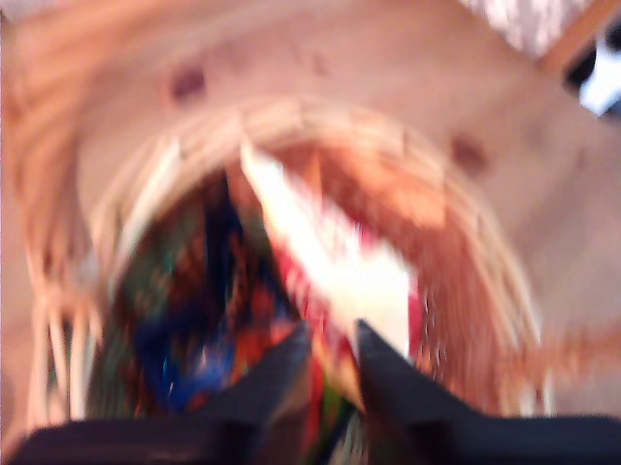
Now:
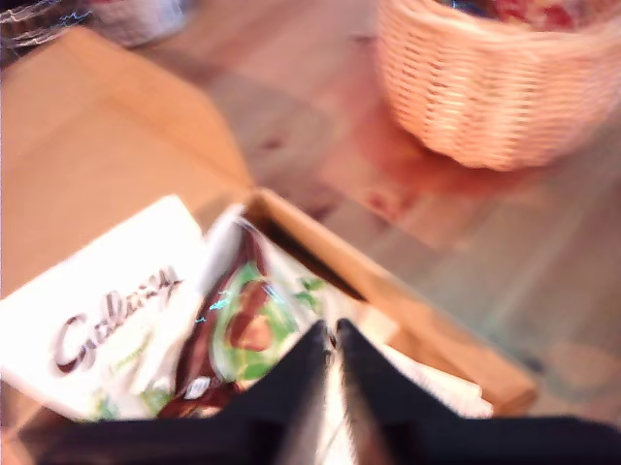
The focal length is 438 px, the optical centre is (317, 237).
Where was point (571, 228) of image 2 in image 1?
out of view
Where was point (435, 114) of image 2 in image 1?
out of view
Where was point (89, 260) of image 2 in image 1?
out of view
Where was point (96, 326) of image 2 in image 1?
out of view
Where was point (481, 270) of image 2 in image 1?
out of view
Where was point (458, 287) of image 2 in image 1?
out of view
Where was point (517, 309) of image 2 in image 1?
out of view
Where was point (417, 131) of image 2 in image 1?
out of view
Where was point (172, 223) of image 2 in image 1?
out of view
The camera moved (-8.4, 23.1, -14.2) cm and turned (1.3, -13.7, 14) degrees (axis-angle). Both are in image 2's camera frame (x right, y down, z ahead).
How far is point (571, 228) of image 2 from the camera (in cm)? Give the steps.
In image 1: out of view, so can't triangulate
Estimated depth: about 31.9 cm
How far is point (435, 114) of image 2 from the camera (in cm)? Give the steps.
In image 1: out of view, so can't triangulate
Estimated depth: about 30.2 cm
